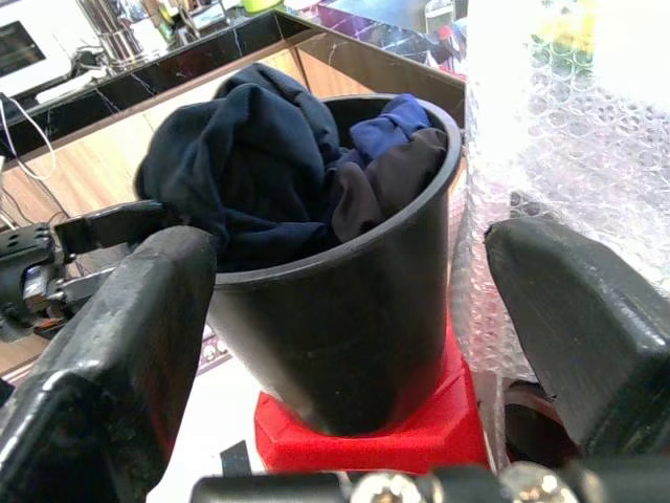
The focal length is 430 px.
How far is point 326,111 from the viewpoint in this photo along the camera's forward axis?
0.376m

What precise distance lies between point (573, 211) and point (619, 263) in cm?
17.0

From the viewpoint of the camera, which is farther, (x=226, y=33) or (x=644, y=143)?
(x=226, y=33)

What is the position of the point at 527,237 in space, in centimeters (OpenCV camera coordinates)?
(4.1, -0.1, 8.6)

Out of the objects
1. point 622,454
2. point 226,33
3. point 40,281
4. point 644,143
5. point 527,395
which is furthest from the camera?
point 226,33

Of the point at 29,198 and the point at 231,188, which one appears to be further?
the point at 29,198

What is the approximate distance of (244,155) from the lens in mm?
330

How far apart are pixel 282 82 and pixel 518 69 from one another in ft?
0.686

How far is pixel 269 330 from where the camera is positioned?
0.976ft

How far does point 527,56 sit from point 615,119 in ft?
0.174

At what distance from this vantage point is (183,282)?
0.077m

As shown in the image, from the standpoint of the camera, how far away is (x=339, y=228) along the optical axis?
315mm

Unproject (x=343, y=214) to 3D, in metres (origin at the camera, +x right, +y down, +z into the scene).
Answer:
(0.012, -0.019, 0.311)

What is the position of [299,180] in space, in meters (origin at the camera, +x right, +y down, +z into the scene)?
(-0.023, -0.049, 0.352)

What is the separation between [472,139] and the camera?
0.872 feet

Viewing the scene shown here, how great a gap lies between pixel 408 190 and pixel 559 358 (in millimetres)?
225

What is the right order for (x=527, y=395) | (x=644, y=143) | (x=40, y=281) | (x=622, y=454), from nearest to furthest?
(x=622, y=454)
(x=644, y=143)
(x=40, y=281)
(x=527, y=395)

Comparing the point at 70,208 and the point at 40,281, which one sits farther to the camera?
the point at 70,208

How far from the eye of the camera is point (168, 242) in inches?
3.23

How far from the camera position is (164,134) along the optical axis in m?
0.326

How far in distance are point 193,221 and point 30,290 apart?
0.110 meters

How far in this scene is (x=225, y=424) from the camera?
96.9 centimetres

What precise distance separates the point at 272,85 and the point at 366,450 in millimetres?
371
